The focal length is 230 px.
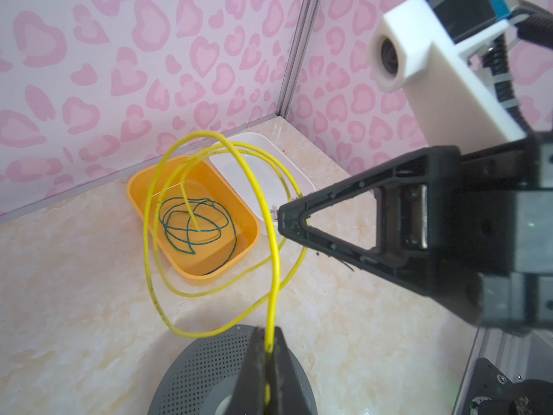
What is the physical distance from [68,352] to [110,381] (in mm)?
72

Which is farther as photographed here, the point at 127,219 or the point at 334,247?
the point at 127,219

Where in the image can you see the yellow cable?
[275,280]

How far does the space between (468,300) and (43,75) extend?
53.7 cm

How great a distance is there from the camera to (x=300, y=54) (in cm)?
67.4

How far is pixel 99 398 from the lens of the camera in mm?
292

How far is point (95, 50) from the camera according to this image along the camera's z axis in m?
0.361

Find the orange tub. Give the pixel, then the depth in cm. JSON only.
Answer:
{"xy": [210, 279], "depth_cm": 36.2}

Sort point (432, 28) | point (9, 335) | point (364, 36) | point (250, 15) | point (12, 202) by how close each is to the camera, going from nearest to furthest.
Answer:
1. point (432, 28)
2. point (9, 335)
3. point (12, 202)
4. point (250, 15)
5. point (364, 36)

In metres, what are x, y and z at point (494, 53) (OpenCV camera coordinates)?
(0.113, -0.075, 0.127)

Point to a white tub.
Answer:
(258, 144)

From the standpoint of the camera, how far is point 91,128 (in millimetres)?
425

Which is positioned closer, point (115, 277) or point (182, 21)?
point (115, 277)

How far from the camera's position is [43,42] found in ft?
1.029

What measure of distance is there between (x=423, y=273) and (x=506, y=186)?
0.150ft

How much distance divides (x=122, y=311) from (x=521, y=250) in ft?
1.459

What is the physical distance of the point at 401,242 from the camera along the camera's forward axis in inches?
4.70

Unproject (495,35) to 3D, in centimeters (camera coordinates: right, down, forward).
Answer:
(10.4, -7.7, 11.6)

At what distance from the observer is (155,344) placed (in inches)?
13.41

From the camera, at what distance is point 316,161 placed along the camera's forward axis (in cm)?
68.2
